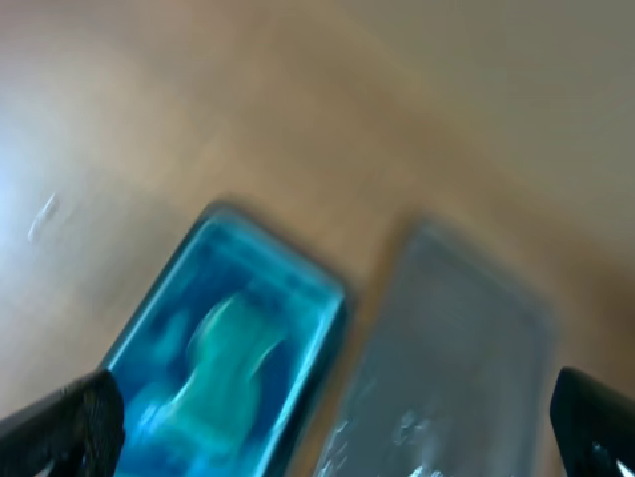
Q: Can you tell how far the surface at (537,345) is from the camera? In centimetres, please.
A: 61.3
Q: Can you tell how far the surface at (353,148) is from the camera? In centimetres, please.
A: 56.6
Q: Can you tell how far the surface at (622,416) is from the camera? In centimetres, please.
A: 6.9
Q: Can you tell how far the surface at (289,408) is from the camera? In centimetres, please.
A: 43.0
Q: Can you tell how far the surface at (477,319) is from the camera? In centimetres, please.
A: 57.7
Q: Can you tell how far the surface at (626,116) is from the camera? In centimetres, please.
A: 55.5
